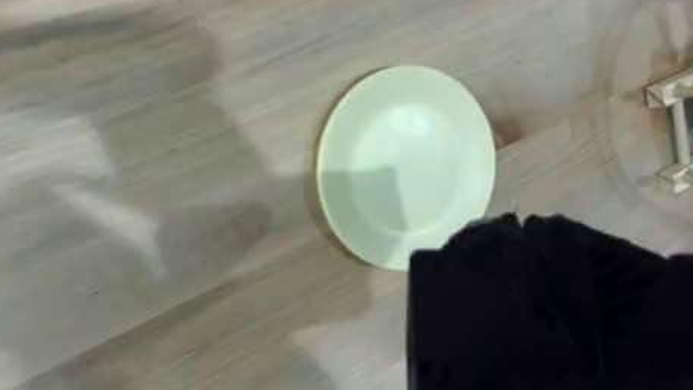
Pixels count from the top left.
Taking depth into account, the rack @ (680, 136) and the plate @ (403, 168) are 23.9cm apart.
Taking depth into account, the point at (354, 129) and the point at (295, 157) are 3.6cm apart.
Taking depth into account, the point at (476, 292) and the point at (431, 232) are 17.5cm apart.
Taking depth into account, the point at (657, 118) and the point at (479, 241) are 31.0cm apart.
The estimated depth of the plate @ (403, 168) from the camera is 31.1cm.
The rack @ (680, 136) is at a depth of 39.7cm.
